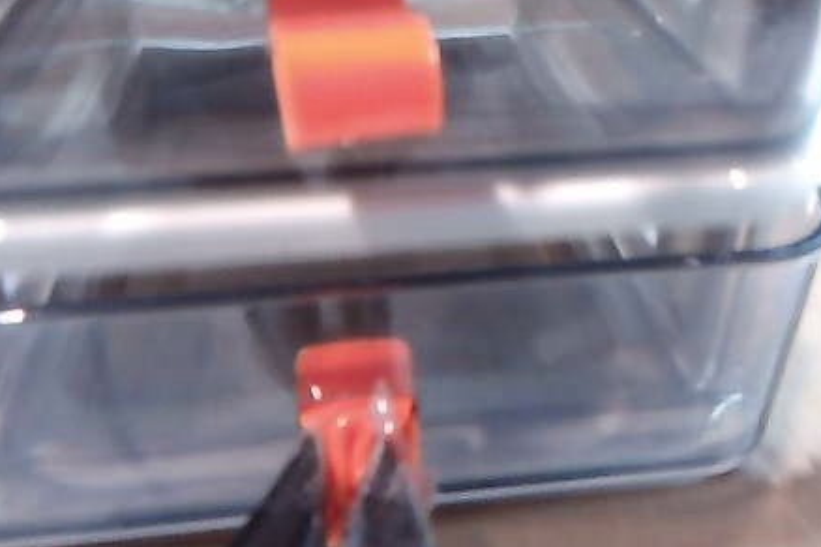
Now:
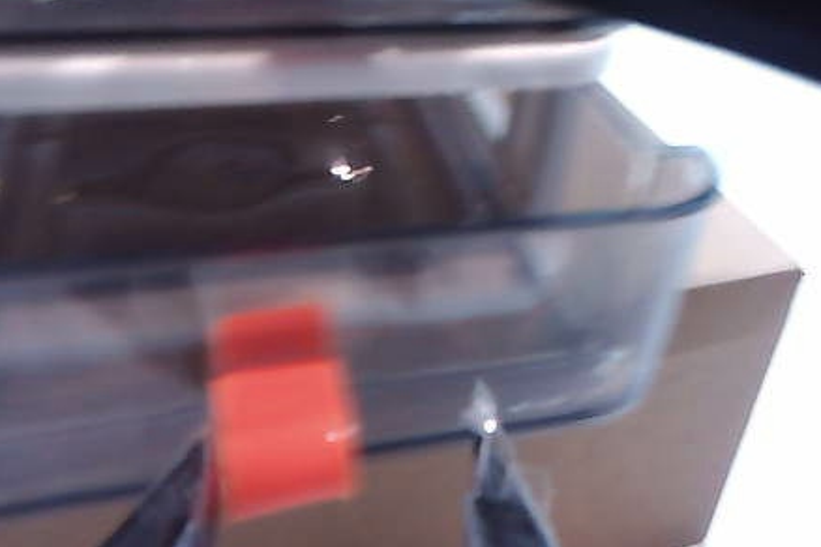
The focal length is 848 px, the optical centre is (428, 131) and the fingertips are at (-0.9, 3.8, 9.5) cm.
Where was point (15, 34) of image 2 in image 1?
[53, 188]
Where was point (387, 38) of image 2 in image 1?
[499, 172]
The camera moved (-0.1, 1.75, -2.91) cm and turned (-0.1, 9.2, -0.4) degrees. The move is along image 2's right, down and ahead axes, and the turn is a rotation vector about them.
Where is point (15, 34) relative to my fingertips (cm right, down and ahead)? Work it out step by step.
Match in image 1: (53, 188)
Lens distortion: small
Without the rotation = (53, 188) rotated by (0.1, -9.2, 0.4) degrees = (-124, 188)
Shift in y = 188 − 34 = 154 px
Pixels from centre = 188 − 131 = 57 px
Depth = (focal length × move down − pixels from centre × move ahead) / shift = (848 × 1.75 − 57 × (-2.91)) / 154 = (1484 − (-165.87)) / 154 = 1649.87 / 154 = 10.7 cm
Right of the camera = (x − centre x) × depth / focal length = (15 − 428) × 10.7 / 848 = -5.2 cm
Down from the camera = (y − centre y) × depth / focal length = (34 − 131) × 10.7 / 848 = -1.2 cm
From the fingertips = (right, down, depth) − fingertips = (-5.2, -1.2, 10.7) − (-0.9, 3.8, 9.5) = (-4.3, -5.0, 1.2) cm
Between the fingers? no
